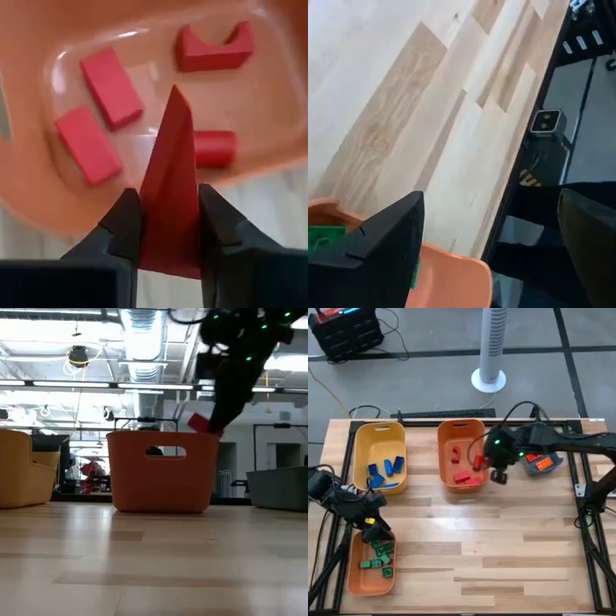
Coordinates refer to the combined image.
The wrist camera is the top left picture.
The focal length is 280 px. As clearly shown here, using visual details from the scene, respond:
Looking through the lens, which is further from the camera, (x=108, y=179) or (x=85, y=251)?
(x=108, y=179)

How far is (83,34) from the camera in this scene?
0.250 m

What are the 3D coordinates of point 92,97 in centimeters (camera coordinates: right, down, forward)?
(-5.7, -5.1, 24.7)

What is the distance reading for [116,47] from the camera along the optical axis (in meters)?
0.259

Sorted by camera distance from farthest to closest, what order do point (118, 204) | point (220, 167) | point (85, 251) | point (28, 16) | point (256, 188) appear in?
point (256, 188) → point (220, 167) → point (28, 16) → point (118, 204) → point (85, 251)

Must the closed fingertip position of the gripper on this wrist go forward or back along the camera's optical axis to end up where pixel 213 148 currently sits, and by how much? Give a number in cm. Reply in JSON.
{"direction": "forward", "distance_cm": 11.8}

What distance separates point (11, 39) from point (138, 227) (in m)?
0.176

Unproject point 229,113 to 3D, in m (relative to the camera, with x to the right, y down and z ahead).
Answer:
(0.069, -0.037, 0.264)

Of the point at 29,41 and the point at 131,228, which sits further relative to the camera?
the point at 29,41

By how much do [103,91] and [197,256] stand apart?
0.584ft

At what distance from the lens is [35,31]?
21.3 centimetres

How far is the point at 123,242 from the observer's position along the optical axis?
0.065 m

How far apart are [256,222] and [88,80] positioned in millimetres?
192

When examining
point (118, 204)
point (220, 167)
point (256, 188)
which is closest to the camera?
point (118, 204)

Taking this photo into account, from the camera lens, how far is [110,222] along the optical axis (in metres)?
0.075

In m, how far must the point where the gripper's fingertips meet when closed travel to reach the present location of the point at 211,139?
0.132

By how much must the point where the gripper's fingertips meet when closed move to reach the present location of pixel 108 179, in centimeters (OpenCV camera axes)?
(-3.7, 0.3, 12.2)

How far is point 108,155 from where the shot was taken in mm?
214

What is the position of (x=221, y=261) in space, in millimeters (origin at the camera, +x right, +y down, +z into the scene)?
(14, 23, 61)

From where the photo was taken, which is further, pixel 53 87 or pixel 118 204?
pixel 53 87

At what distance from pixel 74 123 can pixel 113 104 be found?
0.035m

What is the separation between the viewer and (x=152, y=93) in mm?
258

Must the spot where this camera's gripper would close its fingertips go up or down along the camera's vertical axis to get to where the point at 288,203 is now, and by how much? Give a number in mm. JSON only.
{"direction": "down", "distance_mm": 25}

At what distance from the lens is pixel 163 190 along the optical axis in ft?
0.271

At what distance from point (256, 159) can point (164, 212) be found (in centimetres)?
18.9

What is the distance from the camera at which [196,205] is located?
8.0cm

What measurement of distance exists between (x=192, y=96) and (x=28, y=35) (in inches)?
5.90
